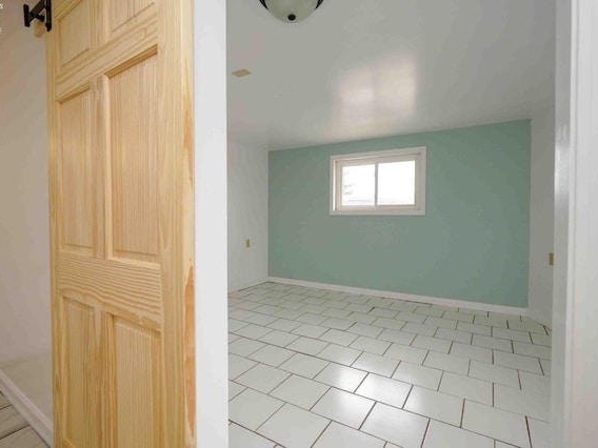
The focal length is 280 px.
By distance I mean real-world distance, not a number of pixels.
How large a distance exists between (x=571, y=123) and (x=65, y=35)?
1.63 metres

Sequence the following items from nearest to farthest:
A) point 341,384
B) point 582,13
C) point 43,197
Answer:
point 582,13 < point 43,197 < point 341,384

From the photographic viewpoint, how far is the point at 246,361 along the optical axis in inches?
93.9

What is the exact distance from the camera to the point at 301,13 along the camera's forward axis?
1475 mm

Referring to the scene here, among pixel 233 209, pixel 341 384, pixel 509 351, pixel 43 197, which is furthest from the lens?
pixel 233 209

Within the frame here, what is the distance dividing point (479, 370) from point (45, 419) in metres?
2.93

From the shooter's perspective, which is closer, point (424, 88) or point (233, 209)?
point (424, 88)

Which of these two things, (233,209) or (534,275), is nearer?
(534,275)

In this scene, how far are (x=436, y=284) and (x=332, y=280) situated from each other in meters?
1.59

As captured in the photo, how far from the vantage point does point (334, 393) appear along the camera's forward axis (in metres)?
1.94

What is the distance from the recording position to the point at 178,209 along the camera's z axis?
0.70m

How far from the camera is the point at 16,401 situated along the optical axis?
176 centimetres

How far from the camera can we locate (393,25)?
5.61 feet

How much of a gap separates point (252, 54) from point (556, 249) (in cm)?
217

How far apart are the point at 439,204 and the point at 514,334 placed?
1.75 metres

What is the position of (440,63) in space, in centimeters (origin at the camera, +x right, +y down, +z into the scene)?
(110, -125, 215)

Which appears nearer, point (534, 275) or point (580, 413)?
point (580, 413)

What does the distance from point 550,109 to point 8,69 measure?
4684mm

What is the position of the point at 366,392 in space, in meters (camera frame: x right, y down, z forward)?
(0.48, 1.19, 1.94)

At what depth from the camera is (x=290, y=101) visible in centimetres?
292

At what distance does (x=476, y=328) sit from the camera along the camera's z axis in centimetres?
305

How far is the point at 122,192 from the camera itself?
34.8 inches

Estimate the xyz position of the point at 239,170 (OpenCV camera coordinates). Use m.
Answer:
(-1.02, -0.91, 4.74)
